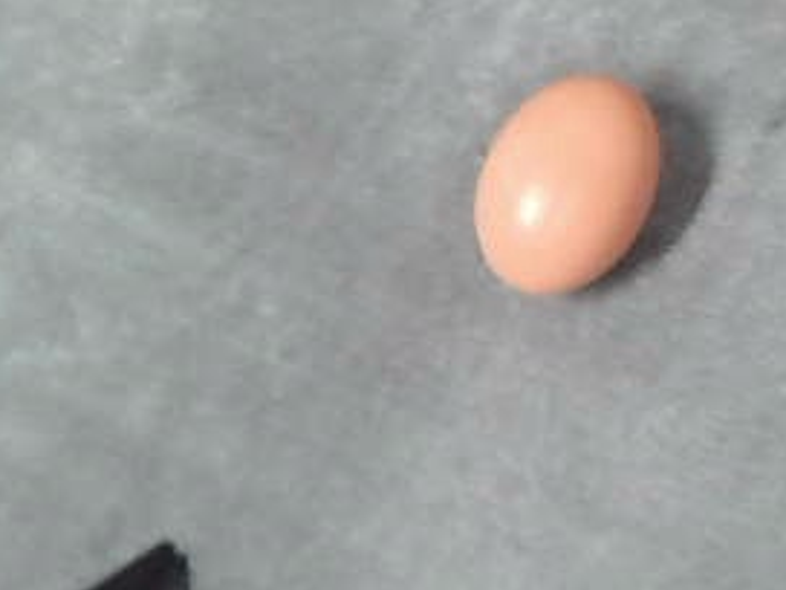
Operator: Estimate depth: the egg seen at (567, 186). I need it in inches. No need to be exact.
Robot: 12 in or so.
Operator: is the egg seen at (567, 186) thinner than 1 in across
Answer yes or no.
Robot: no
